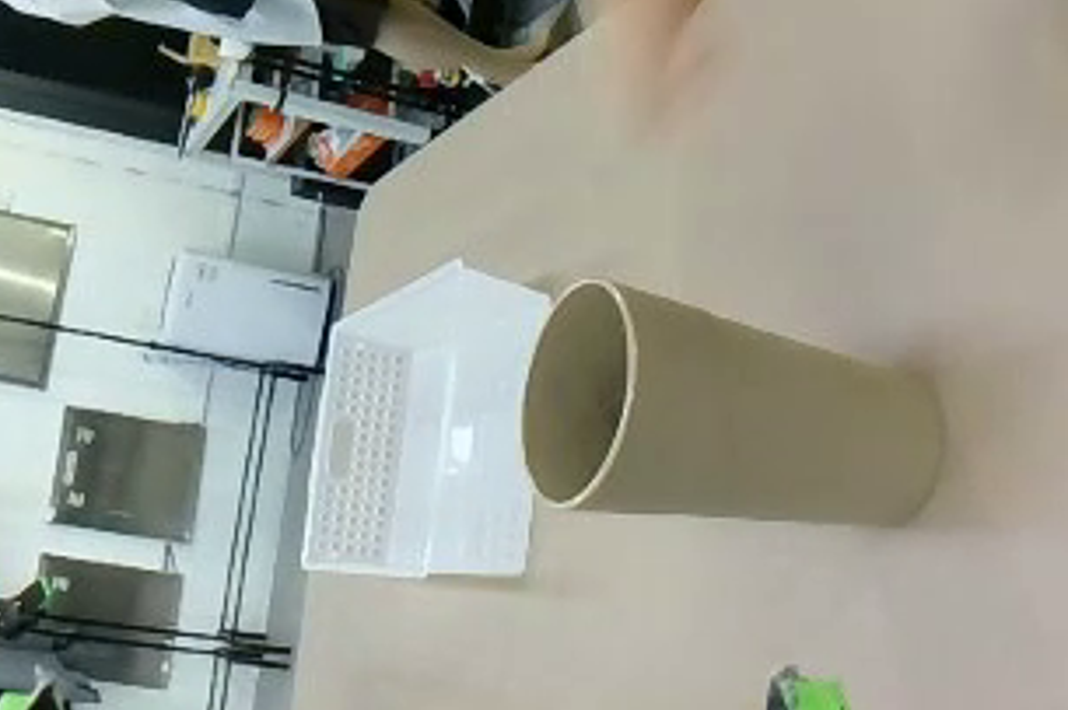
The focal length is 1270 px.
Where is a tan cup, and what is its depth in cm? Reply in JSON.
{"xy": [663, 403], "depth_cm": 43.1}
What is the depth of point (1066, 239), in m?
0.445
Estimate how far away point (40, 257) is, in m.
4.285
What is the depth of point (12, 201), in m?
4.287
